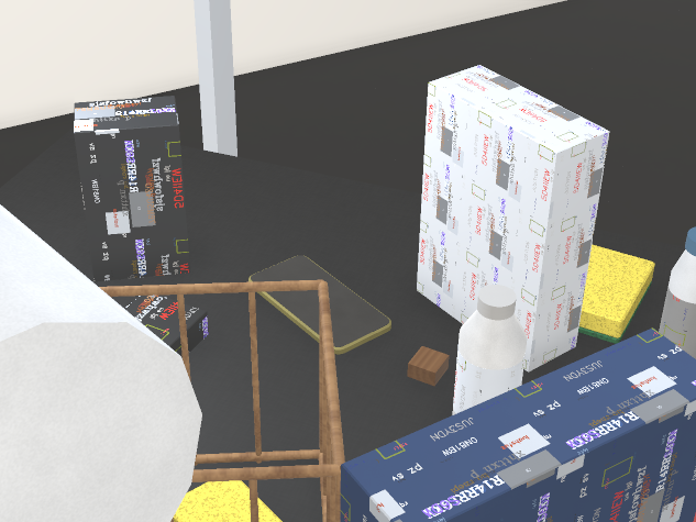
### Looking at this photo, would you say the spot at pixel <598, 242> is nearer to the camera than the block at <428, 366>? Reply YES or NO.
NO

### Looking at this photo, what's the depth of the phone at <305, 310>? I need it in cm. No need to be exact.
111 centimetres, roughly.

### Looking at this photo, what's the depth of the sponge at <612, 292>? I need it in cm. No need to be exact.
I'd say 111 centimetres.

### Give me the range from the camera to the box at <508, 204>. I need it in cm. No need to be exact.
Maybe 99 centimetres.

